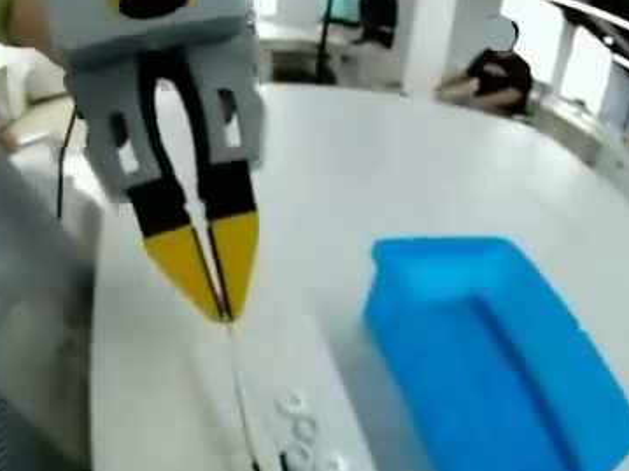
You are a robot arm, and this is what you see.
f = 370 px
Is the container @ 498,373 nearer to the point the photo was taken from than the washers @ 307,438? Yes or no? No.
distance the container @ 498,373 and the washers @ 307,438 137mm.
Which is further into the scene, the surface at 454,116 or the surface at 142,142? The surface at 454,116.
